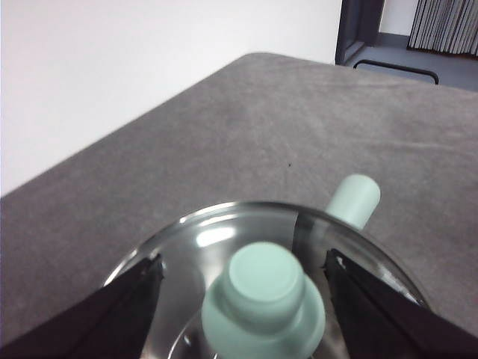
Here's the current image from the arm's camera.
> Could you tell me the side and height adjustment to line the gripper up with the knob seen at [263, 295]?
right by 0.2 inches and down by 0.3 inches
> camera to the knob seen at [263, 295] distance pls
approximately 4.7 inches
